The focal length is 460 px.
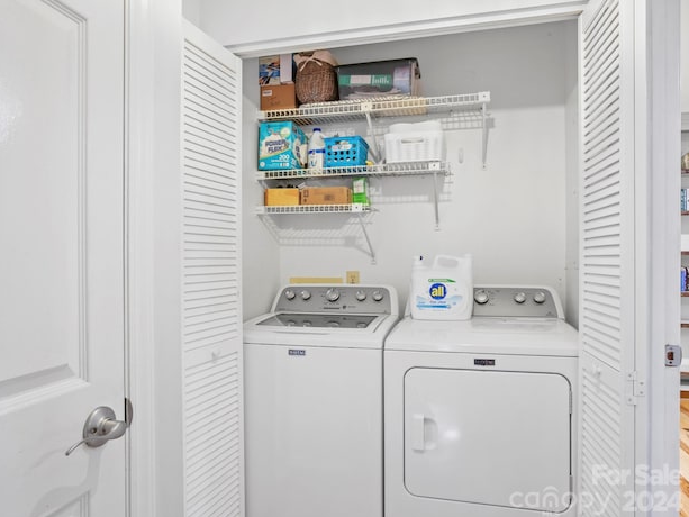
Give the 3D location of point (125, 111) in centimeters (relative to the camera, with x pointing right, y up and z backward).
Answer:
(-54, 36, -115)

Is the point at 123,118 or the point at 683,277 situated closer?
the point at 123,118

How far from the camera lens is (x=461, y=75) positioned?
2.69 meters

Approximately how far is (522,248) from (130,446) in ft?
7.22

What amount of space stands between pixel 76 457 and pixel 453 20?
191 cm

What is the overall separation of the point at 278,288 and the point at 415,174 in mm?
1100

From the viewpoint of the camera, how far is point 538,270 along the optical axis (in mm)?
2605

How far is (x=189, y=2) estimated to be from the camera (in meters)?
2.05

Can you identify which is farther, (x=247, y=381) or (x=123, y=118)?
(x=247, y=381)

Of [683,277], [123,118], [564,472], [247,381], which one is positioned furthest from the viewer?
[683,277]

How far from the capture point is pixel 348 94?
2.58 meters

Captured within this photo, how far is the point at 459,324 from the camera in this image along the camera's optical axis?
2.27 m

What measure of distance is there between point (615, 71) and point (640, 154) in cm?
31

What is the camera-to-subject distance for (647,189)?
1278 millimetres

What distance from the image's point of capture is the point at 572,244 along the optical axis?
2394 millimetres

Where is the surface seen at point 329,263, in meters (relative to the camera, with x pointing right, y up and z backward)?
(-0.09, -0.03, -2.89)

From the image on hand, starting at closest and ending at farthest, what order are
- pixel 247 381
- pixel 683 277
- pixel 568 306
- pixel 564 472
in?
1. pixel 564 472
2. pixel 247 381
3. pixel 568 306
4. pixel 683 277

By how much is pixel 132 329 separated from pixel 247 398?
1058mm

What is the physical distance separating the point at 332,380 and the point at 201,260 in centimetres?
75

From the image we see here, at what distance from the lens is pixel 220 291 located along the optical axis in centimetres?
194

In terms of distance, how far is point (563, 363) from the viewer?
5.86 ft

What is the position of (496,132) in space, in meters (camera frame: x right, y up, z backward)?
(0.87, 0.73, -2.64)
